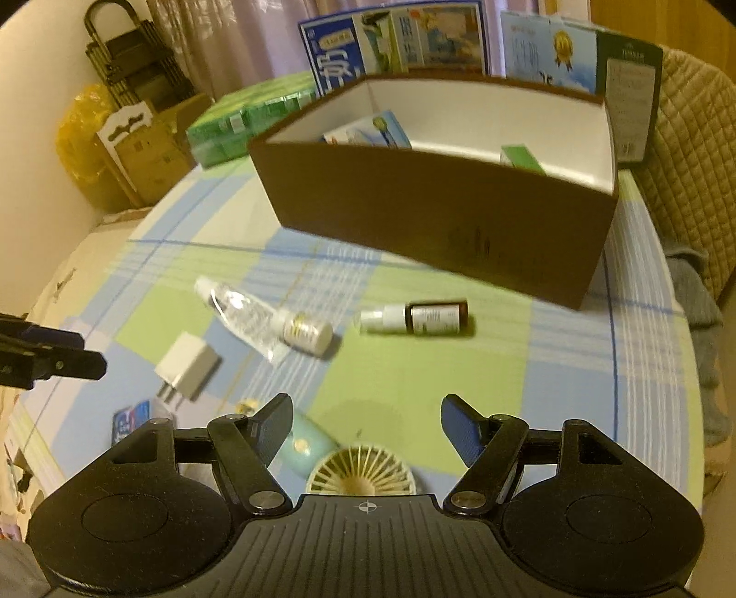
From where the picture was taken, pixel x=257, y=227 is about 42 centimetres away.
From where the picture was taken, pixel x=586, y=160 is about 35 centimetres away.
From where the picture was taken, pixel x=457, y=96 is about 38 centimetres away.
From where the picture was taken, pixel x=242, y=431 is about 9 centimetres away.
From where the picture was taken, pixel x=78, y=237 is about 129 centimetres away.
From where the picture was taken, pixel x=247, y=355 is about 30 centimetres away.
